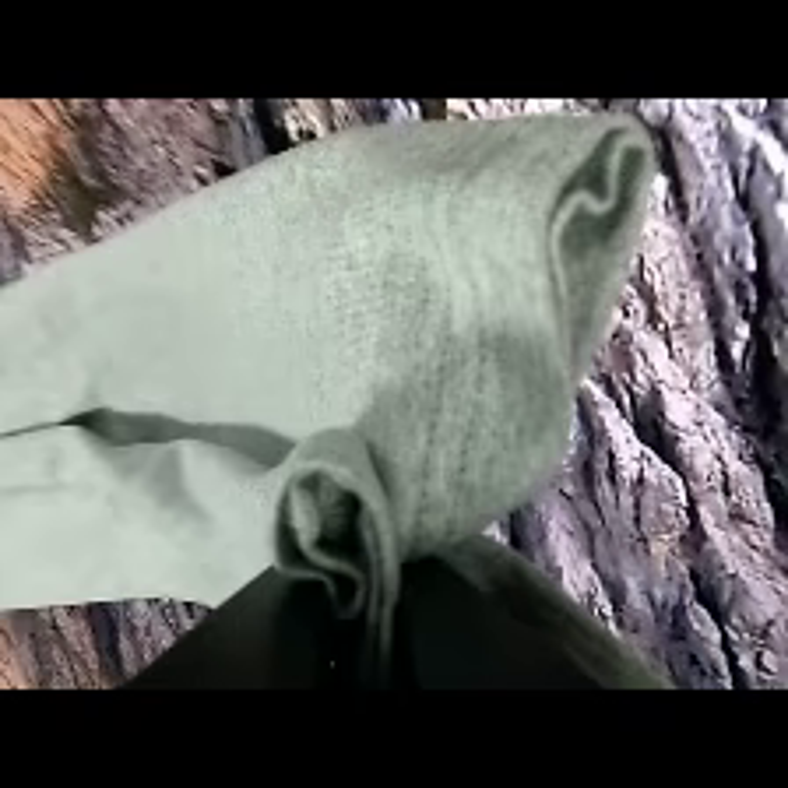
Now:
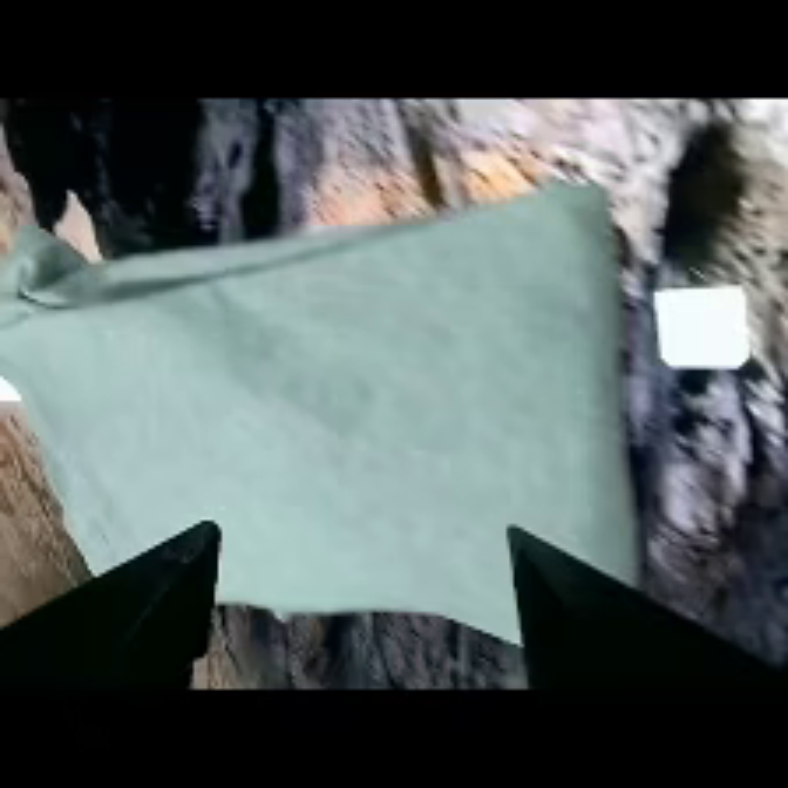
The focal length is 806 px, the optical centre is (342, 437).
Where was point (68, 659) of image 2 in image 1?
on the gripper
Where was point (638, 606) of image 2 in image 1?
on the gripper
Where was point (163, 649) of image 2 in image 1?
on the gripper
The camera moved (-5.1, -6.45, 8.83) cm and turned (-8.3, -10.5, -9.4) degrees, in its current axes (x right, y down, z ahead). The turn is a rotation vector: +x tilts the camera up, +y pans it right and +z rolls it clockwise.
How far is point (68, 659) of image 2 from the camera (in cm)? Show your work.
In image 1: it moves with the camera, so can't triangulate
Depth by eye ≈ 10.5 cm
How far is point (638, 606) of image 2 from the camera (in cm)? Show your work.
In image 1: it moves with the camera, so can't triangulate
Depth by eye ≈ 12.4 cm
